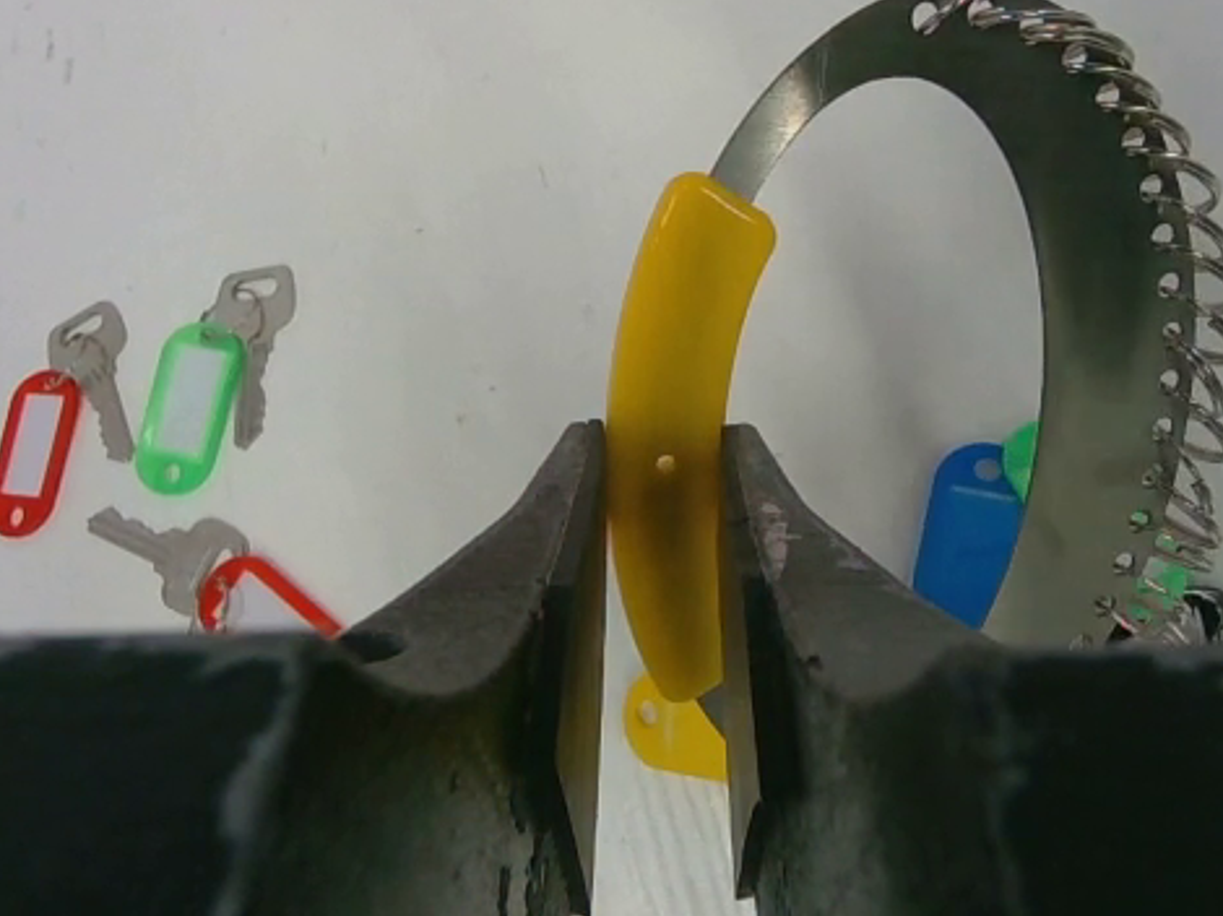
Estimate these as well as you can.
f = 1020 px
Report the longest visible dimension of the red tag at (35, 441).
Options: 48mm | 24mm
Answer: 48mm
Tell me how far into the scene the red-tagged key at (243, 565) sits, measured from the camera.
Options: 187mm | 94mm | 263mm | 132mm
Answer: 263mm
Say the depth of the red tag at (35, 441).
Options: 292mm | 72mm | 145mm
Answer: 292mm
